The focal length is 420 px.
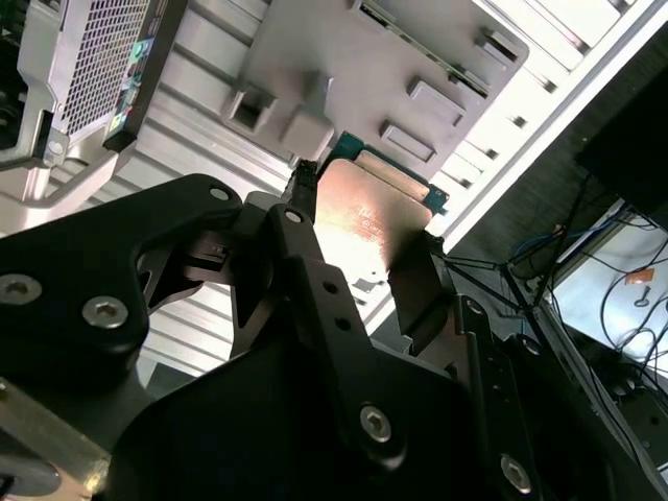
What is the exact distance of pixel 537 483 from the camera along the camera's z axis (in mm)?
67

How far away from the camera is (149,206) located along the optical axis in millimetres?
90

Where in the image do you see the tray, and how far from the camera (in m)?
(344, 63), 0.375 m

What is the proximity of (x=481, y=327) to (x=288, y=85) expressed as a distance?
0.337 meters

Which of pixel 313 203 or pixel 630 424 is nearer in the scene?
pixel 313 203

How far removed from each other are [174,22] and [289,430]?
15.06 inches

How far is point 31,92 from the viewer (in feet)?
0.812

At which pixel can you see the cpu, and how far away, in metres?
(364,213), 0.145 metres

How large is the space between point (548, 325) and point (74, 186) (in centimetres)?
121.6

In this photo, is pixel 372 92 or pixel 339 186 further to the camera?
pixel 372 92

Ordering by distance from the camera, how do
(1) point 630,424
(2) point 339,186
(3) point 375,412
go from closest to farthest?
(3) point 375,412
(2) point 339,186
(1) point 630,424

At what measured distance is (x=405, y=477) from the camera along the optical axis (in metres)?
0.062

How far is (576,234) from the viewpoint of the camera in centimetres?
121.4

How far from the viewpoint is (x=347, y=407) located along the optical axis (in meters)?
0.062

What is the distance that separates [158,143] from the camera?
425 mm

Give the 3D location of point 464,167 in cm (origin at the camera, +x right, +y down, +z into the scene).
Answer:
(14.0, -8.5, 43.6)

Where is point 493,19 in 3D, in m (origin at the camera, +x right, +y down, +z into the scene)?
(0.138, -0.197, 0.352)

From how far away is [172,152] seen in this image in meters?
0.431

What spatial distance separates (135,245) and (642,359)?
79.75 inches
